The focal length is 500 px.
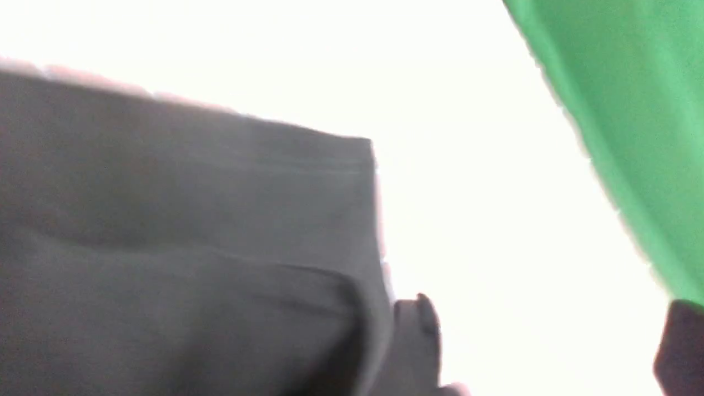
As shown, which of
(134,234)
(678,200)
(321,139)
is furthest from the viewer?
(678,200)

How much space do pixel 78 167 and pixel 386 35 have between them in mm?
197

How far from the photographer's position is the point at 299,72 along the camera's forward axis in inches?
10.96

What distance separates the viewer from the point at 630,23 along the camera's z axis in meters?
0.364

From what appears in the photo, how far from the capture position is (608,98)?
386 millimetres

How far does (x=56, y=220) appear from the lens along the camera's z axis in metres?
0.205

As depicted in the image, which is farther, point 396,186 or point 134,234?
point 396,186

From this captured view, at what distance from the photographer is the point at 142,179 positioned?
22.0cm

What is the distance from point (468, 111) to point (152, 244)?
21.9 centimetres

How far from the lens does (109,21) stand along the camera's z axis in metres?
0.234

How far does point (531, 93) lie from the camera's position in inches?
15.14

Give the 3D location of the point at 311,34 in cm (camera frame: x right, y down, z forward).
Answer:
(-2.3, -9.4, 29.2)

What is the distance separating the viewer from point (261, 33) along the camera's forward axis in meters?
0.274

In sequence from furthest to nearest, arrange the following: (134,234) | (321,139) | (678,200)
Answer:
(678,200) → (321,139) → (134,234)

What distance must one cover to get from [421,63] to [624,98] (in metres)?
0.167

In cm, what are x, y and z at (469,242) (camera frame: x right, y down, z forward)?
(7.1, 2.7, 30.0)

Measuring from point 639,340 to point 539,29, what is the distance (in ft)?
0.815

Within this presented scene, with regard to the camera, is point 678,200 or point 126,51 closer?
point 126,51

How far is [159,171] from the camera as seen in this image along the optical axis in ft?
0.733

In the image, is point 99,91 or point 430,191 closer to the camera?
point 99,91

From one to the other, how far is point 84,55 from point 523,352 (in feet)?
0.897

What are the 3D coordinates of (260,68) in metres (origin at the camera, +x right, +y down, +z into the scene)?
(-0.048, -0.068, 0.267)

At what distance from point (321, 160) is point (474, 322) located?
0.125 metres
